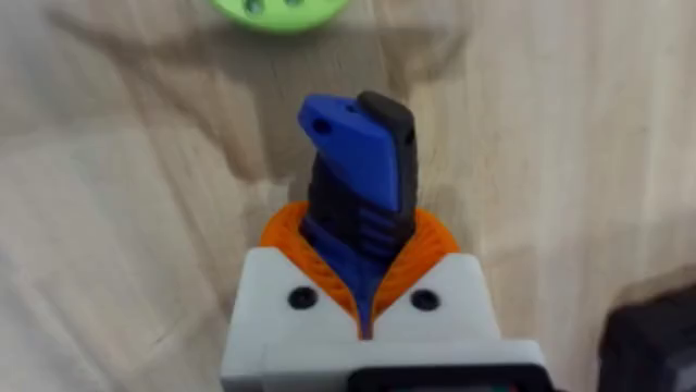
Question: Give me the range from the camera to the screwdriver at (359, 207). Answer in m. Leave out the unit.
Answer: 0.167

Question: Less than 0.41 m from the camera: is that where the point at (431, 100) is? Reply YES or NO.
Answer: YES.

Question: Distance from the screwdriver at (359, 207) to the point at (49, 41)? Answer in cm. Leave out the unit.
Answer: 17.1

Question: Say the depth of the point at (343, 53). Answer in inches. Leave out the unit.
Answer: 8.8

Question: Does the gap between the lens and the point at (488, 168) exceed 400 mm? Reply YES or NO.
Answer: NO.

